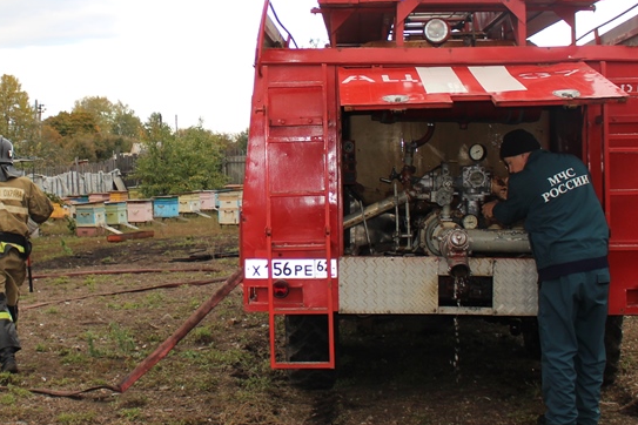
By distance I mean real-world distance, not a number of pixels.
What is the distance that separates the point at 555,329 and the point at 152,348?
4.42 metres

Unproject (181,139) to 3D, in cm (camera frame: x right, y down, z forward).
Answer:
(-500, -267, 3461)

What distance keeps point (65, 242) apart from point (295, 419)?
17535 millimetres

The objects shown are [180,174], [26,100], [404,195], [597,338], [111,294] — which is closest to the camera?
[597,338]

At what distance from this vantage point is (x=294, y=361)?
6.75 m

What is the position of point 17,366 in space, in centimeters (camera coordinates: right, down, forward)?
(-256, 132, 798)

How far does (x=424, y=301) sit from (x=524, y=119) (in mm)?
1951

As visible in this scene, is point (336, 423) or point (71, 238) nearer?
point (336, 423)

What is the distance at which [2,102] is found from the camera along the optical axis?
5203 cm

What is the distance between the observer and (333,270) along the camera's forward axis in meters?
6.33

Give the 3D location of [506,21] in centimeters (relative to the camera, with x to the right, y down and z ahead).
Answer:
(157, -161, 831)

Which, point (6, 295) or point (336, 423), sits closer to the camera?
point (336, 423)

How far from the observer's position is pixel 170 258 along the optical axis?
60.2 feet

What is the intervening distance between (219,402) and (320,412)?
78cm

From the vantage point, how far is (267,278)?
6.31 meters

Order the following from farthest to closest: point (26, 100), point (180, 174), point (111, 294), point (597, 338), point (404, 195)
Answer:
1. point (26, 100)
2. point (180, 174)
3. point (111, 294)
4. point (404, 195)
5. point (597, 338)

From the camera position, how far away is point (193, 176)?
111ft

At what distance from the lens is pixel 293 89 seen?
20.8ft

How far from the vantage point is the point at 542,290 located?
20.2 ft

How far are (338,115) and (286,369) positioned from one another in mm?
2168

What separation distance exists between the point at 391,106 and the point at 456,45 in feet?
7.91

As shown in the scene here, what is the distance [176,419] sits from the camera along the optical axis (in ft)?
21.1

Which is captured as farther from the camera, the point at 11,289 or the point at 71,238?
the point at 71,238
